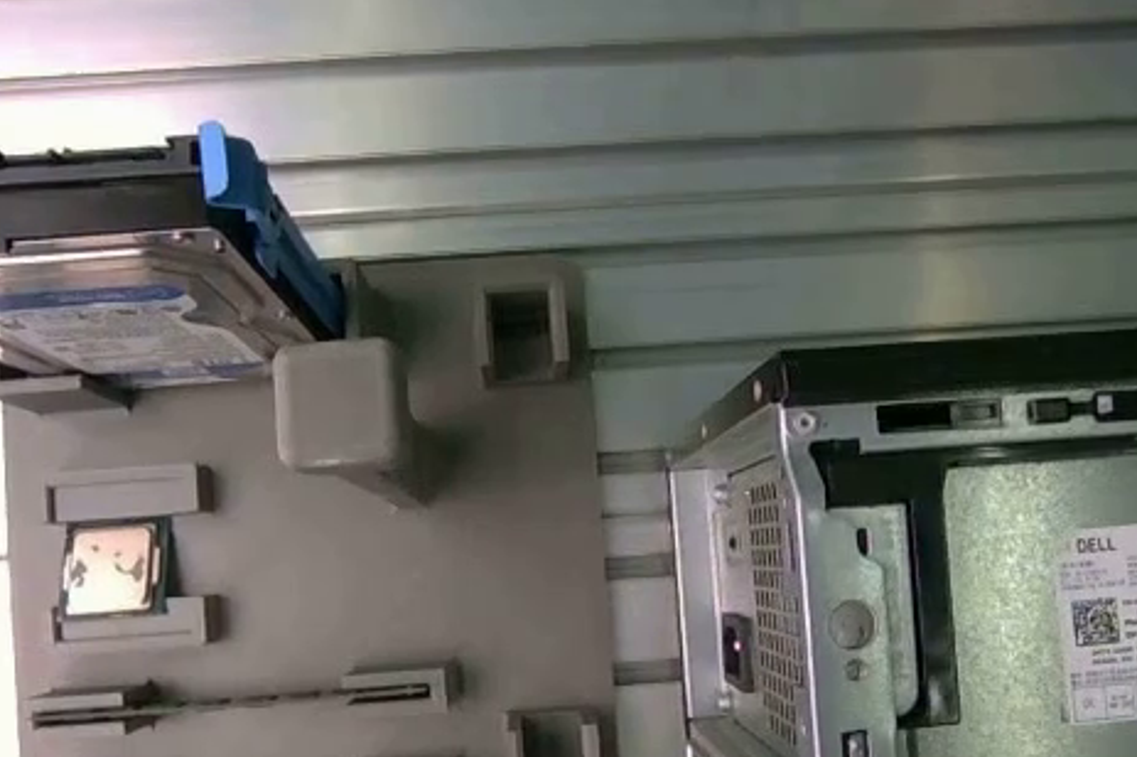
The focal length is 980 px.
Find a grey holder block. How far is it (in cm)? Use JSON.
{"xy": [136, 492], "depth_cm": 34.5}
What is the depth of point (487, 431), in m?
0.360
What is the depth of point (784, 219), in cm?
37.4
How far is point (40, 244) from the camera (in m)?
0.212
